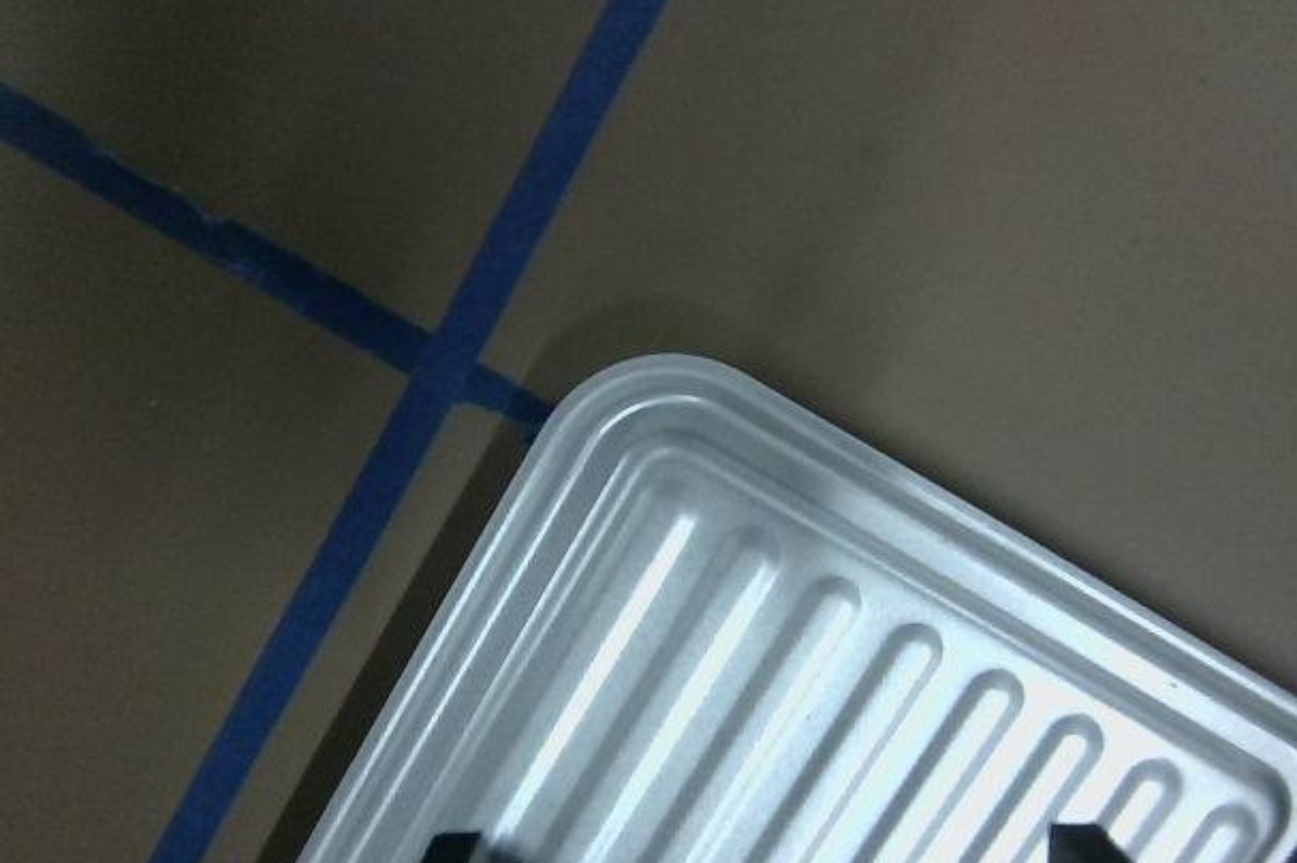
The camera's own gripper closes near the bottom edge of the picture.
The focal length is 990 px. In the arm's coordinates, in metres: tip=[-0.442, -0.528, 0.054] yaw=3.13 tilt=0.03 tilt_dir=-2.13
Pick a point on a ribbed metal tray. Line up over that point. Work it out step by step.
Ribbed metal tray: pixel (780, 708)
Where the gripper would land: (740, 746)
Offset right in the picture ≈ 0.009 m
Offset up in the picture ≈ 0.009 m
Picture right, in the arm's axes = (cos(yaw), sin(yaw)) = (cos(3.13), sin(3.13)) = (-1.000, 0.012)
Picture up, in the arm's axes = (-sin(yaw), cos(yaw)) = (-0.012, -1.000)
Move = offset right × picture right + offset up × picture up = 0.009 × (-1.000, 0.012) + 0.009 × (-0.012, -1.000) = (-0.009, -0.009) m
Target = tip + move = (-0.442, -0.528) + (-0.009, -0.009) = (-0.451, -0.537) m
Distance to move = √((-0.009)² + (-0.009)²) = 0.013 m
Lined up to begin with (within 0.02 m)? 0.013 < 0.02, so yes
